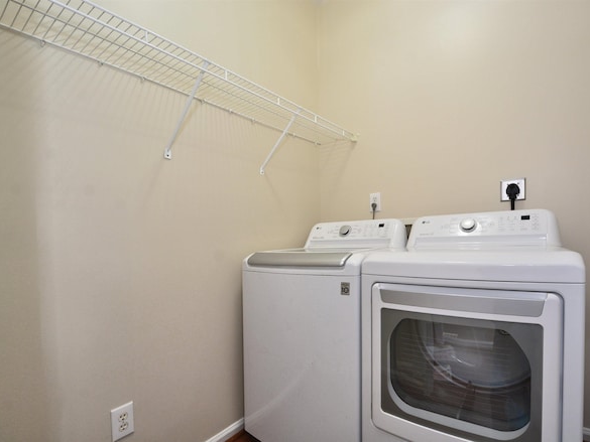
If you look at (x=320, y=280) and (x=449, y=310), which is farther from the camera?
(x=320, y=280)

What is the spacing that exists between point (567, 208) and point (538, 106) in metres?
0.50

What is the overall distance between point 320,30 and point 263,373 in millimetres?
2267

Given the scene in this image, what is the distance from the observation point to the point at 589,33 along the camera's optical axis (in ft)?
4.11

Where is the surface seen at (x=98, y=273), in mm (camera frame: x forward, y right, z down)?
(1024, -663, 178)

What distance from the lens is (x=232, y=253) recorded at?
1.47m

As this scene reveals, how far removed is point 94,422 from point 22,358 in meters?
0.32

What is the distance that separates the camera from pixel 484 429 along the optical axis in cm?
83

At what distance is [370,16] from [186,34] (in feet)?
4.14

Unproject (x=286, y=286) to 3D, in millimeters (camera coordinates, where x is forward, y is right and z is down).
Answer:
(1219, -31, 270)

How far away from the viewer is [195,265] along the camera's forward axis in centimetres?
131

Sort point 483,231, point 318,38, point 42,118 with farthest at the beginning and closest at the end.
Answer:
point 318,38 > point 483,231 > point 42,118

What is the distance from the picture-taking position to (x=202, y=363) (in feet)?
4.34

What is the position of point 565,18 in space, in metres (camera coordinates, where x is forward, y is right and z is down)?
(1.30, 1.23, -0.92)

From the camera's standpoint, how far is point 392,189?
5.92ft

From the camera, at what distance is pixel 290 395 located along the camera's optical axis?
1.21 m

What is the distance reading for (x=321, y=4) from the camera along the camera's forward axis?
2159 mm

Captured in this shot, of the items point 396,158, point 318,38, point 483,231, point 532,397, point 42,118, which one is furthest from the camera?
point 318,38

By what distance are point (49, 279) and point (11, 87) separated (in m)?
0.57

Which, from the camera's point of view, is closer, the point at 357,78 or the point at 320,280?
the point at 320,280

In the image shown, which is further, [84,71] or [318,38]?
[318,38]

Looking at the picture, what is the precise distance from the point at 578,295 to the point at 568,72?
3.87ft

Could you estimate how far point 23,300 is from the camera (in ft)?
2.89
